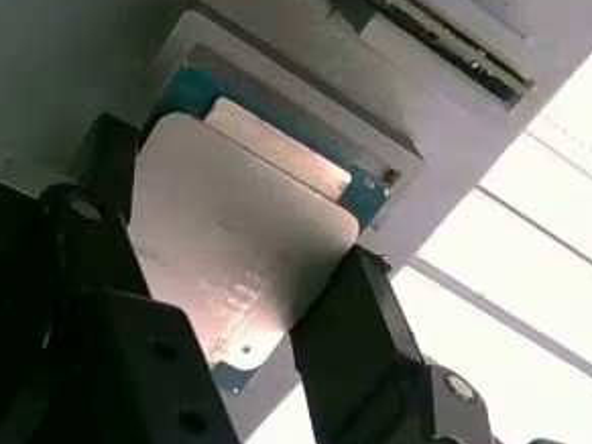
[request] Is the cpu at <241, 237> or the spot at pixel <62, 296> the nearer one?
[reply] The spot at pixel <62, 296> is closer.
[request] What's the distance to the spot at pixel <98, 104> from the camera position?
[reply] 165 millimeters.
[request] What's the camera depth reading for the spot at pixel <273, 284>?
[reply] Somewhere near 148 millimeters.
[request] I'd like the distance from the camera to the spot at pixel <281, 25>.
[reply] 162 millimeters.
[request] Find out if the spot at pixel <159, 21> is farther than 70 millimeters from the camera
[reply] yes
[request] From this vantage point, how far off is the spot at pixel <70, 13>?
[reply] Close to 156 millimeters.
